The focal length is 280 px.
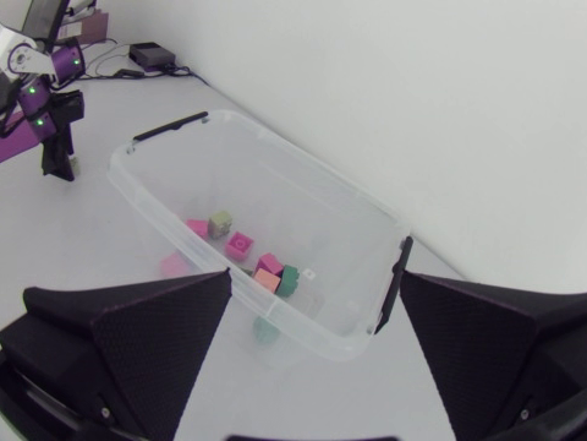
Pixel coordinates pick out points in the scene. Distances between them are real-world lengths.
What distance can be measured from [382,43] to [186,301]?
56.7cm

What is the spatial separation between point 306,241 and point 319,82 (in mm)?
400

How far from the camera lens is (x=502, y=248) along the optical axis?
0.46 metres

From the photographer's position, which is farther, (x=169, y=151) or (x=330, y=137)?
(x=330, y=137)

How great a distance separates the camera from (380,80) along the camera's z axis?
0.49 meters

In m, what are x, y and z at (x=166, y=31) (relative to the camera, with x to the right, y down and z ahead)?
(-0.533, -0.744, 0.846)

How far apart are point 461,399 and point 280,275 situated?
1.093 ft

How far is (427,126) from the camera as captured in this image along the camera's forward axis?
47.1cm

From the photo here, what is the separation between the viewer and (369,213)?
1.022 feet

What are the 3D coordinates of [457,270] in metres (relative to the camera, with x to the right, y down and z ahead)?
(0.367, 0.117, 0.543)

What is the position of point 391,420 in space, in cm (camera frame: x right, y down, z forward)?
(12.3, 27.1, 28.4)

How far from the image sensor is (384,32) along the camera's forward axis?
43.6cm

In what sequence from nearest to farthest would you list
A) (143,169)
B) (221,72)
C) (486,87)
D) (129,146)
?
(129,146) < (143,169) < (486,87) < (221,72)

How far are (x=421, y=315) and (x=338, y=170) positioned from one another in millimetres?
583

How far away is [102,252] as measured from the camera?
1.088ft

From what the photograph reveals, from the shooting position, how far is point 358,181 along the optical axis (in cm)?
62.3

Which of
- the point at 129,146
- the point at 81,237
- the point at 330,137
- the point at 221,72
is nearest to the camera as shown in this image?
the point at 129,146

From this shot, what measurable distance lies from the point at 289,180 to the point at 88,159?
0.42 metres

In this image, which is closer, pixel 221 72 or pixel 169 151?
pixel 169 151

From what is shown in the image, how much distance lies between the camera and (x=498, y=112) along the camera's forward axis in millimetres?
369

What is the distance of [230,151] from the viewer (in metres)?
0.36

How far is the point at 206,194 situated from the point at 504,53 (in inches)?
21.97

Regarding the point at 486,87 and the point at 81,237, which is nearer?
the point at 81,237
